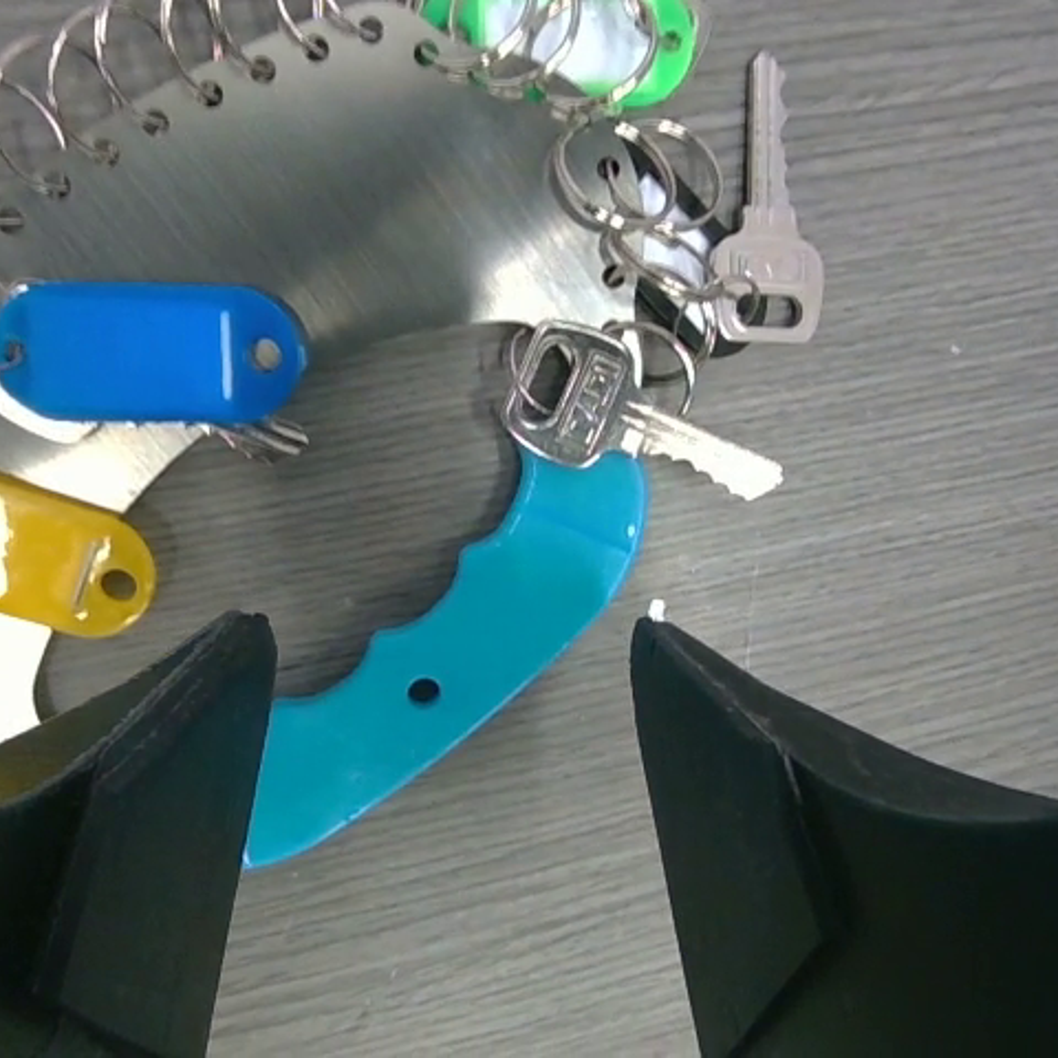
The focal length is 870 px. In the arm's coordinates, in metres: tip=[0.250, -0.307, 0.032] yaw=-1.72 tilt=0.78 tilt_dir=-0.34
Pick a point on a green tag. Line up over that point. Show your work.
Green tag: at (567, 34)
Going straight down, the gripper lands at: (440, 627)
Error right in the image ≈ 0.024 m
Error up in the image ≈ 0.106 m
Image right, in the arm's axes = (cos(yaw), sin(yaw)) = (cos(-1.72), sin(-1.72)) = (-0.149, -0.989)
Image up, in the arm's axes = (-sin(yaw), cos(yaw)) = (0.989, -0.149)
Move = error right × image right + error up × image up = 0.024 × (-0.149, -0.989) + 0.106 × (0.989, -0.149) = (0.101, -0.040) m
New position = tip + move = (0.250, -0.307) + (0.101, -0.040) = (0.351, -0.347) m
Length of the move = √(0.101² + (-0.040)²) = 0.109 m
Lined up before moving (within 0.02 m)? 0.109 ≥ 0.02, so no
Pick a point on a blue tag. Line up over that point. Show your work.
Blue tag: at (148, 353)
Going straight down, the gripper lands at: (440, 627)
Error right in the image ≈ -0.048 m
Error up in the image ≈ 0.048 m
Image right, in the arm's axes = (cos(yaw), sin(yaw)) = (cos(-1.72), sin(-1.72)) = (-0.149, -0.989)
Image up, in the arm's axes = (-sin(yaw), cos(yaw)) = (0.989, -0.149)
Move = error right × image right + error up × image up = -0.048 × (-0.149, -0.989) + 0.048 × (0.989, -0.149) = (0.055, 0.040) m
New position = tip + move = (0.250, -0.307) + (0.055, 0.040) = (0.305, -0.267) m
Length of the move = √(0.055² + 0.040²) = 0.068 m
Lined up before moving (within 0.02 m)? 0.068 ≥ 0.02, so no
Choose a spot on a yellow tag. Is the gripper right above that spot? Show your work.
Yellow tag: at (5, 547)
Going straight down, the gripper lands at: (440, 627)
Error right in the image ≈ -0.072 m
Error up in the image ≈ 0.017 m
Image right, in the arm's axes = (cos(yaw), sin(yaw)) = (cos(-1.72), sin(-1.72)) = (-0.149, -0.989)
Image up, in the arm's axes = (-sin(yaw), cos(yaw)) = (0.989, -0.149)
Move = error right × image right + error up × image up = -0.072 × (-0.149, -0.989) + 0.017 × (0.989, -0.149) = (0.028, 0.069) m
New position = tip + move = (0.250, -0.307) + (0.028, 0.069) = (0.278, -0.238) m
Length of the move = √(0.028² + 0.069²) = 0.074 m
Lined up (within 0.02 m)? 0.074 ≥ 0.02, so no
